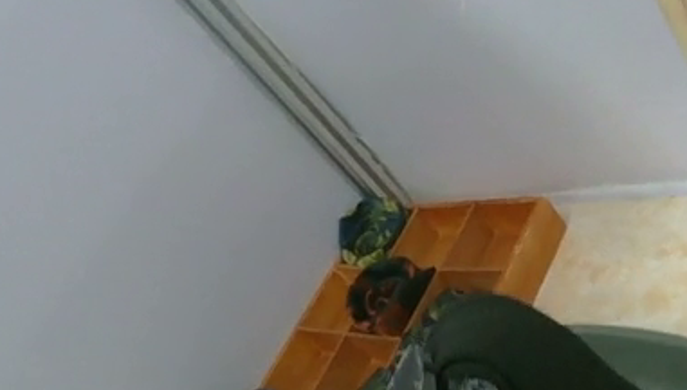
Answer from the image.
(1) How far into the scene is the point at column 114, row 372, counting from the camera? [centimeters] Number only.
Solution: 74.7
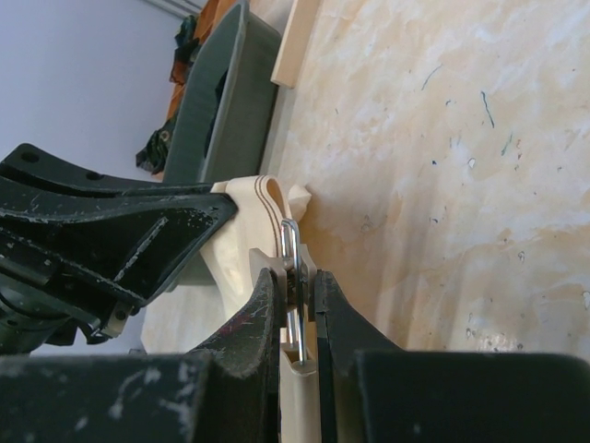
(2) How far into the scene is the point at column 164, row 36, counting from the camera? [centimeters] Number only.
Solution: 87.8
